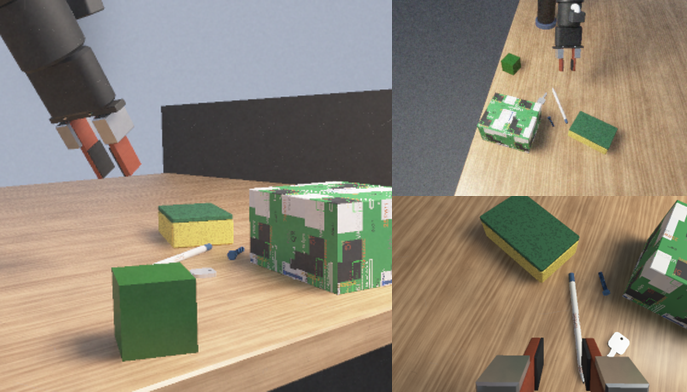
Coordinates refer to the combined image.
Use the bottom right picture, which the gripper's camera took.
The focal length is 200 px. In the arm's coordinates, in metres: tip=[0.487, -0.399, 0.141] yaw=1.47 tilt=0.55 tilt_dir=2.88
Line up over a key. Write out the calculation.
Key: pixel (617, 344)
Where the gripper would land: (554, 362)
Gap right in the image ≈ 0.076 m
Gap up in the image ≈ 0.024 m
Image right, in the arm's axes = (cos(yaw), sin(yaw)) = (cos(1.47), sin(1.47)) = (0.101, 0.995)
Image up, in the arm's axes = (-sin(yaw), cos(yaw)) = (-0.995, 0.101)
Move = gap right · image right + gap up · image up = 0.076 · (0.101, 0.995) + 0.024 · (-0.995, 0.101) = (-0.016, 0.078) m
Goal = tip + move = (0.487, -0.399) + (-0.016, 0.078) = (0.471, -0.321) m
Length of the move = √((-0.016)² + 0.078²) = 0.080 m
Lined up before the move (within 0.02 m)? 0.080 ≥ 0.02, so no
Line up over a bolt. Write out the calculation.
Bolt: pixel (604, 284)
Where the gripper would land: (554, 362)
Gap right in the image ≈ 0.064 m
Gap up in the image ≈ 0.102 m
Image right, in the arm's axes = (cos(yaw), sin(yaw)) = (cos(1.47), sin(1.47)) = (0.101, 0.995)
Image up, in the arm's axes = (-sin(yaw), cos(yaw)) = (-0.995, 0.101)
Move = gap right · image right + gap up · image up = 0.064 · (0.101, 0.995) + 0.102 · (-0.995, 0.101) = (-0.095, 0.074) m
Goal = tip + move = (0.487, -0.399) + (-0.095, 0.074) = (0.392, -0.325) m
Length of the move = √((-0.095)² + 0.074²) = 0.120 m
Lined up before the move (within 0.02 m)? 0.120 ≥ 0.02, so no
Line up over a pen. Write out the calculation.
Pen: pixel (576, 322)
Where the gripper would land: (554, 362)
Gap right in the image ≈ 0.025 m
Gap up in the image ≈ 0.048 m
Image right, in the arm's axes = (cos(yaw), sin(yaw)) = (cos(1.47), sin(1.47)) = (0.101, 0.995)
Image up, in the arm's axes = (-sin(yaw), cos(yaw)) = (-0.995, 0.101)
Move = gap right · image right + gap up · image up = 0.025 · (0.101, 0.995) + 0.048 · (-0.995, 0.101) = (-0.045, 0.030) m
Goal = tip + move = (0.487, -0.399) + (-0.045, 0.030) = (0.442, -0.369) m
Length of the move = √((-0.045)² + 0.030²) = 0.054 m
Lined up before the move (within 0.02 m)? 0.054 ≥ 0.02, so no
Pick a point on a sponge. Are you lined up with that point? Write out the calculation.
Sponge: pixel (530, 235)
Where the gripper would land: (554, 362)
Gap right in the image ≈ -0.037 m
Gap up in the image ≈ 0.151 m
Image right, in the arm's axes = (cos(yaw), sin(yaw)) = (cos(1.47), sin(1.47)) = (0.101, 0.995)
Image up, in the arm's axes = (-sin(yaw), cos(yaw)) = (-0.995, 0.101)
Move = gap right · image right + gap up · image up = -0.037 · (0.101, 0.995) + 0.151 · (-0.995, 0.101) = (-0.154, -0.022) m
Goal = tip + move = (0.487, -0.399) + (-0.154, -0.022) = (0.333, -0.421) m
Length of the move = √((-0.154)² + (-0.022)²) = 0.156 m
Lined up (within 0.02 m)? 0.156 ≥ 0.02, so no
